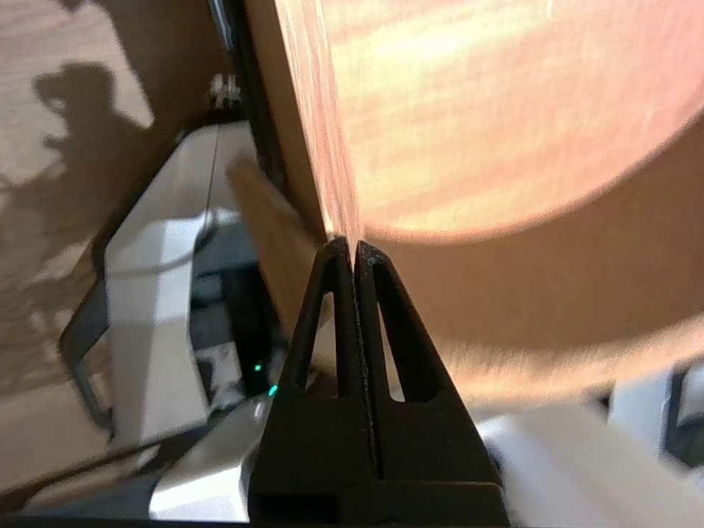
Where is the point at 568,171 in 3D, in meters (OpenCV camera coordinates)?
(0.112, -0.048, 0.257)

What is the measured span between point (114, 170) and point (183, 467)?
1.705 ft

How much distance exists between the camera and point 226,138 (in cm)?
44.6

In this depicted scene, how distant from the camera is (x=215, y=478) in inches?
10.88

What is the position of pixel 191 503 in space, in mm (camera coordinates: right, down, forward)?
(-95, 142, 275)

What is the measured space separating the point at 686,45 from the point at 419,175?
0.165 meters

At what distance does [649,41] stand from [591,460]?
0.218 metres

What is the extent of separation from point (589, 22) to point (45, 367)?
2.849 ft

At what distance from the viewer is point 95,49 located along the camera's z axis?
1.937 feet

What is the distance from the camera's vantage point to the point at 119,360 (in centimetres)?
52.9

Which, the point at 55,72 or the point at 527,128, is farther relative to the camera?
the point at 55,72

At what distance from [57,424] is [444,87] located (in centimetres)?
90.9

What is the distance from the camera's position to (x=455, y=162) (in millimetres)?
229

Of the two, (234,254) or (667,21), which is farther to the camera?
(234,254)

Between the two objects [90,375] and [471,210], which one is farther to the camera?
[90,375]

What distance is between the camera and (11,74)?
0.568 m

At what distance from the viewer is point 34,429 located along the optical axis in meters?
0.803

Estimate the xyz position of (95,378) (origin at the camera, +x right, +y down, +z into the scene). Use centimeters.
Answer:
(-31.3, 14.0, 55.7)

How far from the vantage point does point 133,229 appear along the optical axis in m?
0.460

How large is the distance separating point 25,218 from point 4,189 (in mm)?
47

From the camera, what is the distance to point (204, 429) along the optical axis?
313 millimetres
